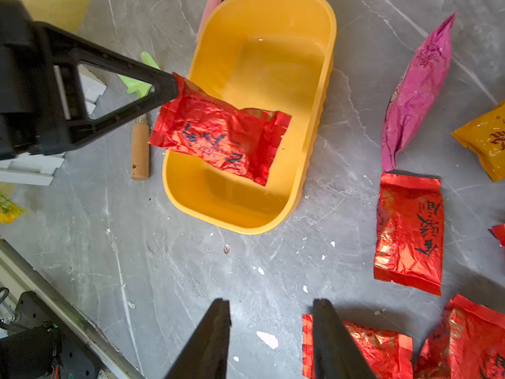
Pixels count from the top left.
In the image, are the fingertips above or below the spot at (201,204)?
The fingertips appear below the spot at (201,204) in the image.
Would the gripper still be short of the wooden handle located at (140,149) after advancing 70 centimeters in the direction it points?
no
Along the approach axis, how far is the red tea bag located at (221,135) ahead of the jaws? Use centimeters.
11.1 centimeters.
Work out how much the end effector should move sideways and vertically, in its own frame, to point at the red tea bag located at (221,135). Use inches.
The gripper should go 1.3 inches to the left and 0.9 inches up.
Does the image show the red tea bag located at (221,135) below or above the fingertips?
In the image, the red tea bag located at (221,135) is above the fingertips.
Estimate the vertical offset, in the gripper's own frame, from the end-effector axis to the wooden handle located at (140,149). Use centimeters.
The gripper should go 6.4 centimeters down.
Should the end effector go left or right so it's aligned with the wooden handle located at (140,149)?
Left!
